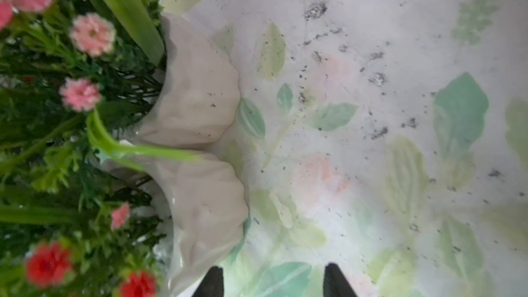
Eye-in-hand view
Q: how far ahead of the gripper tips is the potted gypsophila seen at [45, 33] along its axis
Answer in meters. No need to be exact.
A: 0.03 meters.
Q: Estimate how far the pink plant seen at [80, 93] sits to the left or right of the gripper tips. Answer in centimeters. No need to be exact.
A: Just about 6 centimeters left.
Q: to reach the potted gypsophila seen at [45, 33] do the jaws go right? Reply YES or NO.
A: NO
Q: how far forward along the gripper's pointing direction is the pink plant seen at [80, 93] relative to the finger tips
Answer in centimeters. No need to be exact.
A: Approximately 1 centimeter.
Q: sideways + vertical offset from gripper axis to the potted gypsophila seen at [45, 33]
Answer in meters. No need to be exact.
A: You'd move 0.08 meters left and 0.08 meters up.
